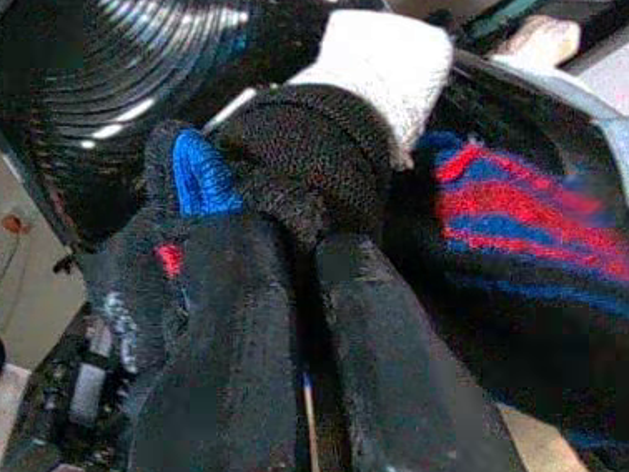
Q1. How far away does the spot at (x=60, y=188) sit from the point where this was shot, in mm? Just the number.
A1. 762

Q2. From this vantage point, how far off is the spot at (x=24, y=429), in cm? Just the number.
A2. 17.7

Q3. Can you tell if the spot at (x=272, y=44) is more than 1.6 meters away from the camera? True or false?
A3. false

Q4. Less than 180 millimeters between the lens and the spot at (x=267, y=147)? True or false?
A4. true

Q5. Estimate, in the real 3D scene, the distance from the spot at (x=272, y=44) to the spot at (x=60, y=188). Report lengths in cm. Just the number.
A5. 30.0

